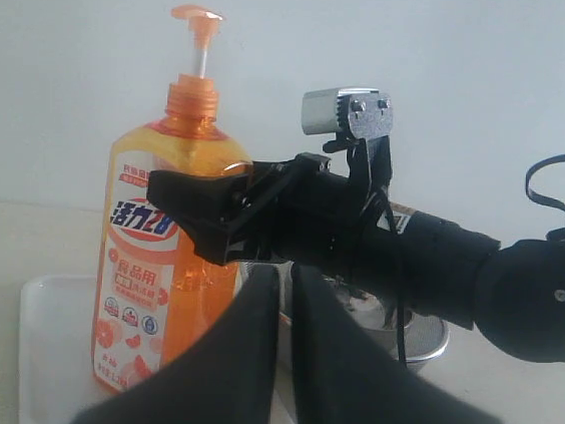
Give me the depth of point (521, 8).

730 millimeters or so.

What's the camera depth reading for the labelled bottle at (140, 271)?

I'd estimate 363 millimeters.

For my depth test, please say which of the tray at (49, 319) and point (57, 71) is the farther object.

I think point (57, 71).

Need to know if point (550, 376) is further from the camera than point (19, 364).

yes

